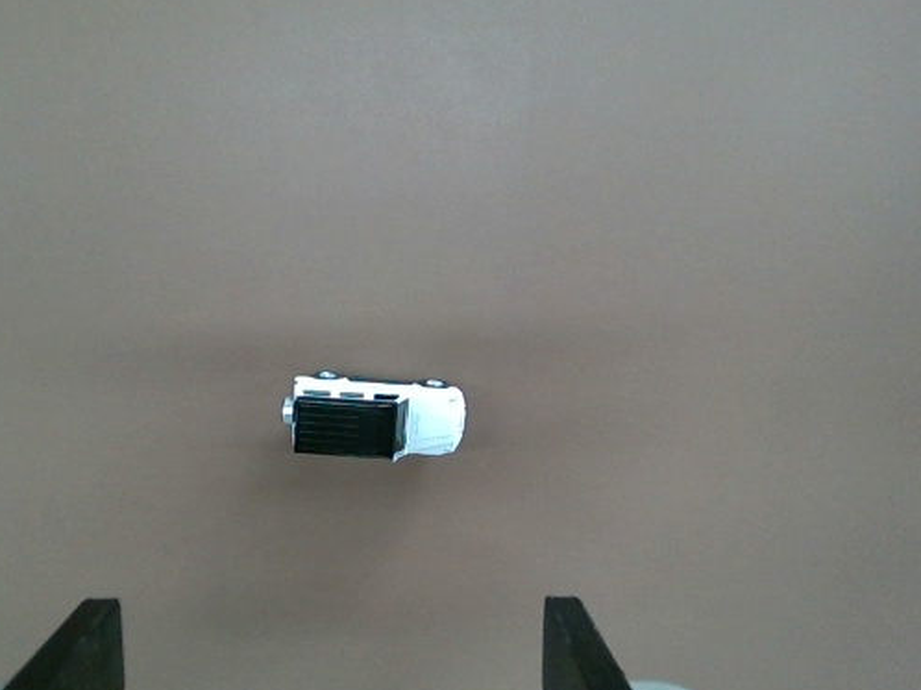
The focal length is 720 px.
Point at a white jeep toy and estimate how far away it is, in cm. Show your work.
Location: (339, 415)
Edge pixels: (283, 409), (464, 423)
Apparent size = √((464 − 283)² + (423 − 409)²) = 182 px
Real size ≈ 13.0 cm
Distance from the camera = focal length × real size ÷ apparent size = 720 × 13.0 ÷ 182 = 51.4 cm
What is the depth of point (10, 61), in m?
0.502
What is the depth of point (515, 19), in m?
0.491
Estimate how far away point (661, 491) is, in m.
0.557
